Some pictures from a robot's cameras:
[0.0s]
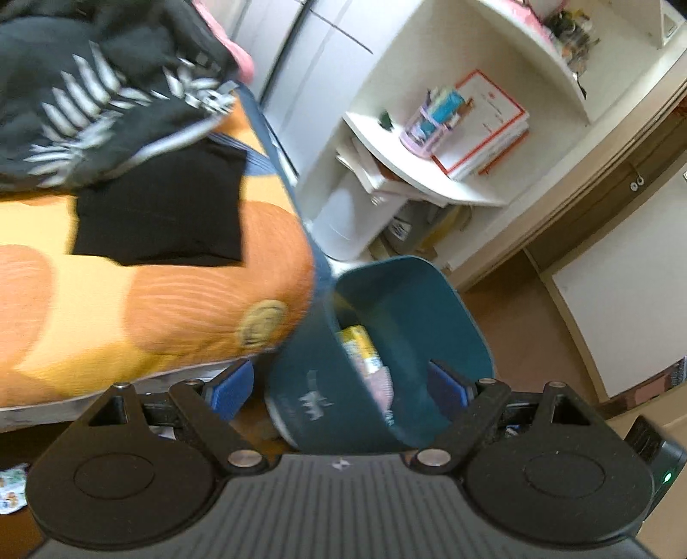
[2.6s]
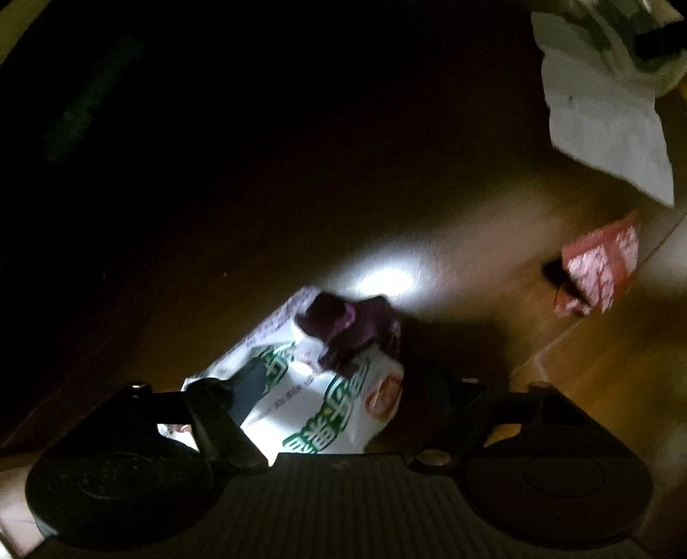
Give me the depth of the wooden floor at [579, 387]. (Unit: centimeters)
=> 14.2 centimetres
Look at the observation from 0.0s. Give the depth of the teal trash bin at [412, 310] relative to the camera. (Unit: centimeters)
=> 51.0 centimetres
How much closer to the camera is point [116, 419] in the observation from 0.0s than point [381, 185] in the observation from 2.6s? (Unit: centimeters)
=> 8.7 centimetres
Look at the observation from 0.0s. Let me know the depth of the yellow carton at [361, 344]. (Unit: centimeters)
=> 54.8 centimetres
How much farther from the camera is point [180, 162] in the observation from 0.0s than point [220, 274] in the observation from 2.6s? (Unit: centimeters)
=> 16.0 centimetres
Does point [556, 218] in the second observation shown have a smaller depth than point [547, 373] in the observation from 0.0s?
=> Yes
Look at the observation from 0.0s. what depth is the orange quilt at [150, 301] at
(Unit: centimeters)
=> 30.0 centimetres
